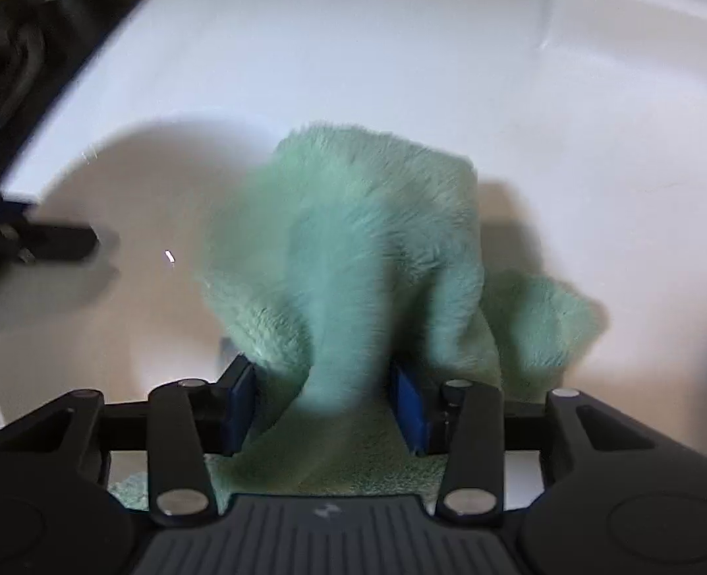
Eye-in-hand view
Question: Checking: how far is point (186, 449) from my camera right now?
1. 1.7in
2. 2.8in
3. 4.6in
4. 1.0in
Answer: 2

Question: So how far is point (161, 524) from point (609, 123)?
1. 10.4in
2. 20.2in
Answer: 1

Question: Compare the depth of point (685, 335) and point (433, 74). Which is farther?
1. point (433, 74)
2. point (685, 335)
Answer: 1

